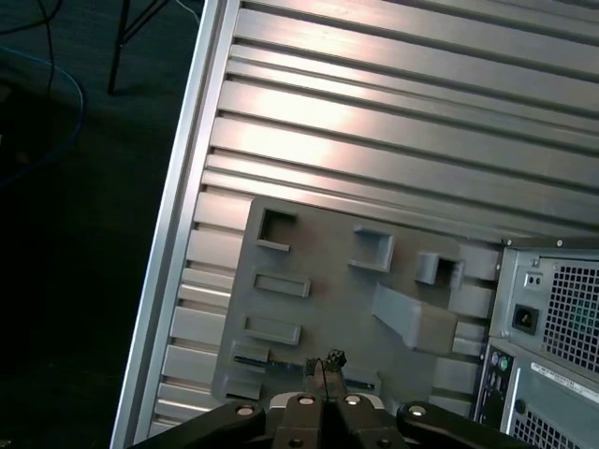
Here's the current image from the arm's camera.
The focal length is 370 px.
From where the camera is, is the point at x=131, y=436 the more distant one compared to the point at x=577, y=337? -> Yes.
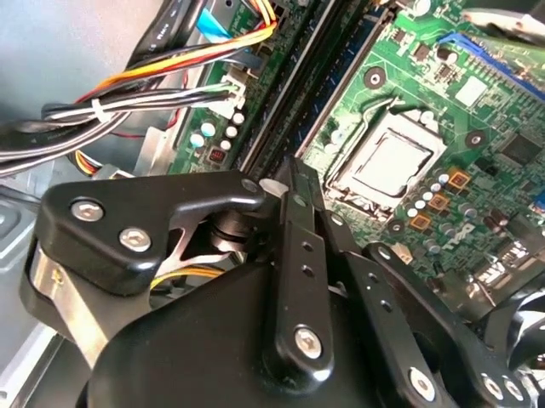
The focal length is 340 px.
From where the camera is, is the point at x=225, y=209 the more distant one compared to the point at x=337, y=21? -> No.
